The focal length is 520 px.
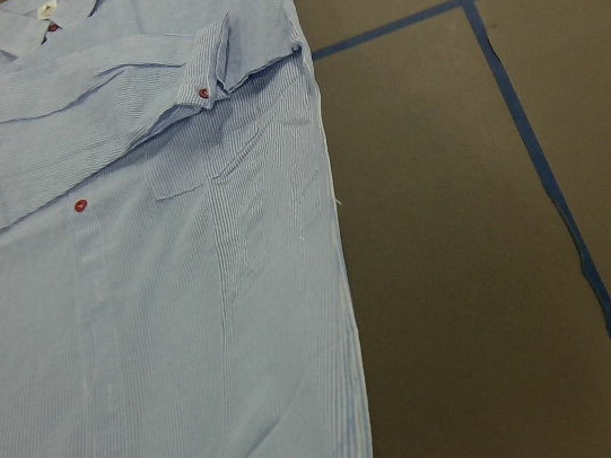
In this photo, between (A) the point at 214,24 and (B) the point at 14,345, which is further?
(A) the point at 214,24

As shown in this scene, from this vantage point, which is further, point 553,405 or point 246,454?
point 246,454

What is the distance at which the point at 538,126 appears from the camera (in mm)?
392

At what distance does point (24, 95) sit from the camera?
55.4 cm

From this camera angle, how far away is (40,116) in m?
0.533

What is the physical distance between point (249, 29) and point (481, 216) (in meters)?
0.276

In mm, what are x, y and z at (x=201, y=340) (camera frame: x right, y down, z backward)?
(-80, 86, -400)

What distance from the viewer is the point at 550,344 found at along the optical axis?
1.106 ft

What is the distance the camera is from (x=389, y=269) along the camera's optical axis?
38.4cm

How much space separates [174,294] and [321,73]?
22.9 centimetres

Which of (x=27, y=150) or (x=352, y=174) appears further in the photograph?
(x=27, y=150)

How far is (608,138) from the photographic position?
0.375 metres

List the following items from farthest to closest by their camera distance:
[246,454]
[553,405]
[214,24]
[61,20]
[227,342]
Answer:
[61,20] → [214,24] → [227,342] → [246,454] → [553,405]

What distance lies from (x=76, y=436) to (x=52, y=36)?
0.422m

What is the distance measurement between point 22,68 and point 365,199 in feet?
1.369

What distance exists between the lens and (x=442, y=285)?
0.369m

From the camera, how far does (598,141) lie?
0.376 metres

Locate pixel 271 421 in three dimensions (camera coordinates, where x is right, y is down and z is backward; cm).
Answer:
(-2.3, 13.1, -35.2)

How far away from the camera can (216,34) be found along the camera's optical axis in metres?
0.499

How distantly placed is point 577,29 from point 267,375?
358mm

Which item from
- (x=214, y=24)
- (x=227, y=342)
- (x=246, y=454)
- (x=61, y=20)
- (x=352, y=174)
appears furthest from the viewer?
(x=61, y=20)

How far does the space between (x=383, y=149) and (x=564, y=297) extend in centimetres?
17.2

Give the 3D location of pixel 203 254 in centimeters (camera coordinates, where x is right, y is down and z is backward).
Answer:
(-8.3, 2.1, -42.7)
